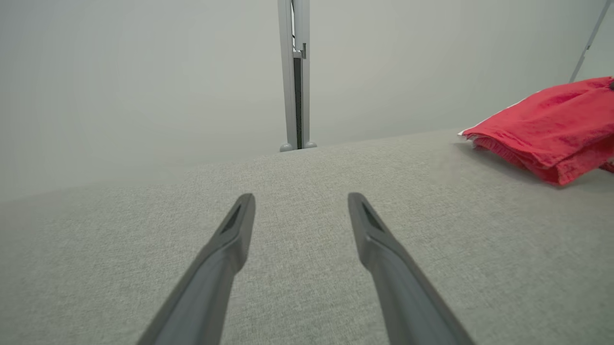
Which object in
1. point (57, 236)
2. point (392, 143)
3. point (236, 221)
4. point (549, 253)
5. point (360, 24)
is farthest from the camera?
point (360, 24)

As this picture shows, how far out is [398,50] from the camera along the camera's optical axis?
0.645 m

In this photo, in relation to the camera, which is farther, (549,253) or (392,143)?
(392,143)

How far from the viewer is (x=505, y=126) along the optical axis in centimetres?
29.2

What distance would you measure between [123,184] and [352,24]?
0.608 m

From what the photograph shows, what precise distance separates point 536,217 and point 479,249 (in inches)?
3.44

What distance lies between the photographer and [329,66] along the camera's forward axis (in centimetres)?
62.4

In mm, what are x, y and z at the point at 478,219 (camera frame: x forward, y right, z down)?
(219, 164, 34)

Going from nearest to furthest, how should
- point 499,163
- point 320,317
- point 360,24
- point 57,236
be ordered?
point 320,317 → point 57,236 → point 499,163 → point 360,24

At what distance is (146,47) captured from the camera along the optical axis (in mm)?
503

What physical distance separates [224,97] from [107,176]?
384 mm

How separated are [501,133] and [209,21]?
59.2 centimetres

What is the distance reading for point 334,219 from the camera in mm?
225

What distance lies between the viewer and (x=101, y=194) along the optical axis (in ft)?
0.969

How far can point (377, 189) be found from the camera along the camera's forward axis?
26.5 centimetres

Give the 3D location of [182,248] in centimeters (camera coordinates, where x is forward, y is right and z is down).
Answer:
(20.4, -10.8, 5.7)

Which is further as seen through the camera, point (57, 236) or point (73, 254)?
point (57, 236)

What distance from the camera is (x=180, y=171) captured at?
1.116ft

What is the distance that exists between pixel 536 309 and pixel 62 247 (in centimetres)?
39.1

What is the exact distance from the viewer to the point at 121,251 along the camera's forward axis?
0.669 ft

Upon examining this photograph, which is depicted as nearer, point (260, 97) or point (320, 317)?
point (320, 317)

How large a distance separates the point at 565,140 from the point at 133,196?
51.6 cm

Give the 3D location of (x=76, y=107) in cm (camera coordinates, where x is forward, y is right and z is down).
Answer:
(52.1, -53.2, -17.7)
